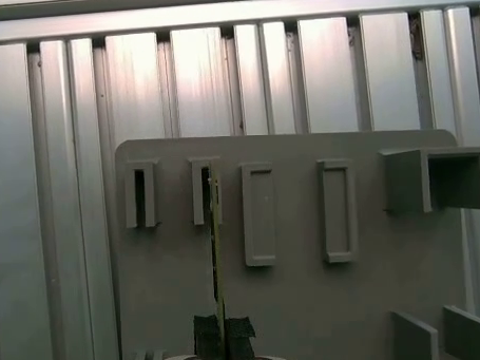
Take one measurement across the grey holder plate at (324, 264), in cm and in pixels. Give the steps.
Actual span ≈ 20.7 cm
Edge pixels: (117, 273), (462, 261)
Apparent span = √((462 - 117)² + (273 - 261)²) = 345 px
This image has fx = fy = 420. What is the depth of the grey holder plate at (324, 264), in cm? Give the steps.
Depth = focal length · actual span / apparent span = 420 · 20.7 / 345 = 25.2 cm
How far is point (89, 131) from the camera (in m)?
0.255
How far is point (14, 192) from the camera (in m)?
0.252
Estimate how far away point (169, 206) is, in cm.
24.6
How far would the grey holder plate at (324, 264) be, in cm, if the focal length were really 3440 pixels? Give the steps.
Depth = focal length · actual span / apparent span = 3440 · 20.7 / 345 = 206.4 cm
